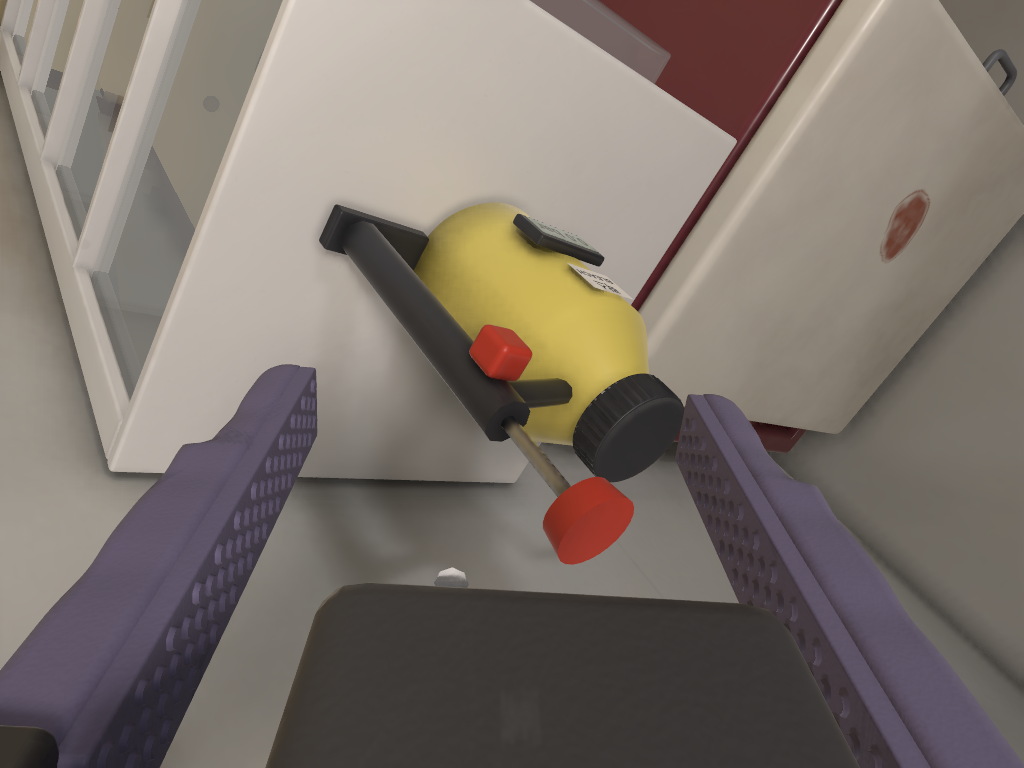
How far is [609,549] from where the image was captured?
0.777m

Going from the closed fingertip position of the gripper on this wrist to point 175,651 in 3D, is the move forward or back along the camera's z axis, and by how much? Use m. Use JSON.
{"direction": "back", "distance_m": 0.076}

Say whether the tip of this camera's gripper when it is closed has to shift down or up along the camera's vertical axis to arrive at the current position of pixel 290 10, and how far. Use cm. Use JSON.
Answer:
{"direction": "up", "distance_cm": 20.2}

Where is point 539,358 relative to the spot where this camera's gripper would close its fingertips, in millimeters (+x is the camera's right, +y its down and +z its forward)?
(18, -22, 270)

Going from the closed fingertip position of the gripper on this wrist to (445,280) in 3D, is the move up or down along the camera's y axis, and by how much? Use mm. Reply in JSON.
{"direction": "up", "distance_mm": 75}

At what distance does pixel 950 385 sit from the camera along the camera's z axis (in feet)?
3.753

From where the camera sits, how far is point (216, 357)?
1.636 feet

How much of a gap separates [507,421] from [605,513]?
0.240ft

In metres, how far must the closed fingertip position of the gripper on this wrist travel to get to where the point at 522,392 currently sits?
0.226

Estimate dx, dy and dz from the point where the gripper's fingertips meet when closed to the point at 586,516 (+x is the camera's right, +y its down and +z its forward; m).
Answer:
(0.033, 0.048, 0.142)

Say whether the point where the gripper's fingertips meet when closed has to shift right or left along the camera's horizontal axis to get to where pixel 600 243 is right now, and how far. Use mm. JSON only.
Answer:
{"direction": "right", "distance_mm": 76}

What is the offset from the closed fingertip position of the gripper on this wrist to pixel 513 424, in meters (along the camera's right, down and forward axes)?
(0.003, 0.013, 0.195)

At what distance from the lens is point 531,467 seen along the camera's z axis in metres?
0.840

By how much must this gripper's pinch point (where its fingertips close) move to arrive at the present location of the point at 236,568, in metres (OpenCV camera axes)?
(-0.039, 0.021, -0.056)

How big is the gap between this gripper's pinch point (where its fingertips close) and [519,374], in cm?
21.0

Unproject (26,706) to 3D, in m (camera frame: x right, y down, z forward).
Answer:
(-0.049, 0.032, 0.076)

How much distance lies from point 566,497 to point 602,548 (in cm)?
3.7

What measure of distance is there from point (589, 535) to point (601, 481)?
2.4 centimetres

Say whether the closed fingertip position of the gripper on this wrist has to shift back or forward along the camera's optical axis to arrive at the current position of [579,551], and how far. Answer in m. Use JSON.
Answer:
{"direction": "forward", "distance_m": 0.158}

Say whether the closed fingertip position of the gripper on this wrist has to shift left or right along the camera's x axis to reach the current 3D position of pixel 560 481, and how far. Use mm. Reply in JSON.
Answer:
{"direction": "right", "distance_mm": 24}
